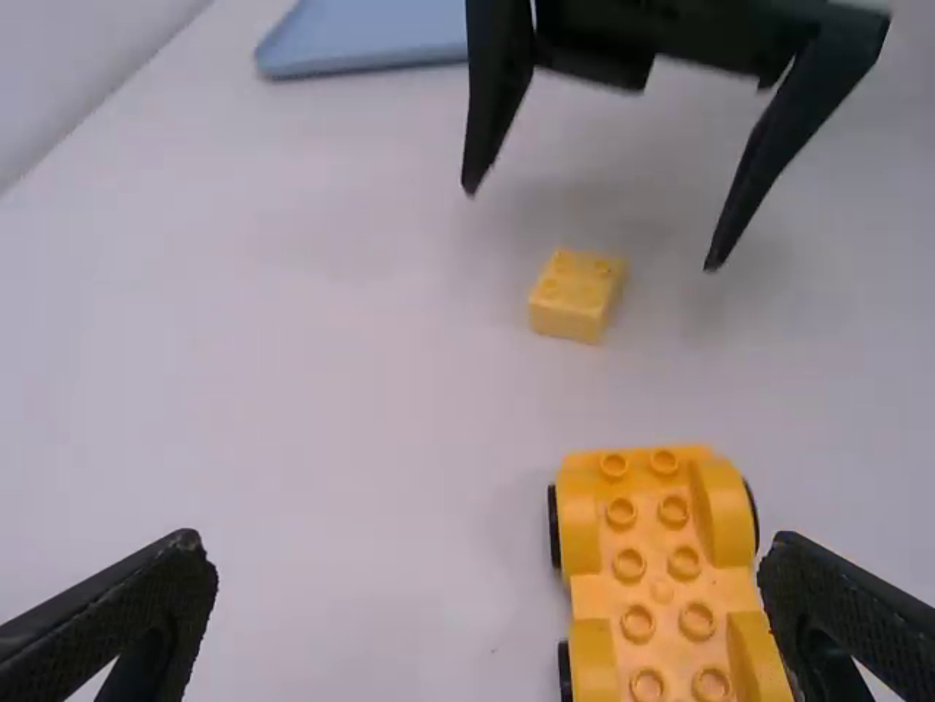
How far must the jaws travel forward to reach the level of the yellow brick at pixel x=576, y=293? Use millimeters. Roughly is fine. 158 mm
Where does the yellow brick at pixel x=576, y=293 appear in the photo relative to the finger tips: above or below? above
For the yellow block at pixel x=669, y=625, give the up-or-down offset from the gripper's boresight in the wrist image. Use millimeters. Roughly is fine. down: 62 mm
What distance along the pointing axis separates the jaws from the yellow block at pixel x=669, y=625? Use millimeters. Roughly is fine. 37 mm
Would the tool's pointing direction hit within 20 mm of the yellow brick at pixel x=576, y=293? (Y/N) N
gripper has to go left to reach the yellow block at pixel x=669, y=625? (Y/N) N
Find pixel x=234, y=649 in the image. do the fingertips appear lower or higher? higher
